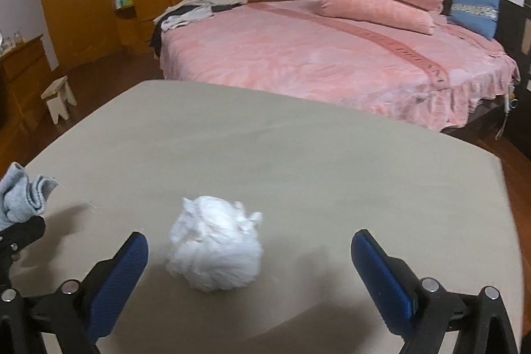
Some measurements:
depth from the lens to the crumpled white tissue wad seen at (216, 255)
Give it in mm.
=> About 132 mm.
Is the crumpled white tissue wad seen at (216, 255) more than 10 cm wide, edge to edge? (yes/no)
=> No.
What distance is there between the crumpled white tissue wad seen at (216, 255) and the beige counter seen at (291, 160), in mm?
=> About 127 mm.
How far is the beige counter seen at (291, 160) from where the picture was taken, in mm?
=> About 233 mm.
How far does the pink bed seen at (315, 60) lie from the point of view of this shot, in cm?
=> About 57.1 cm.
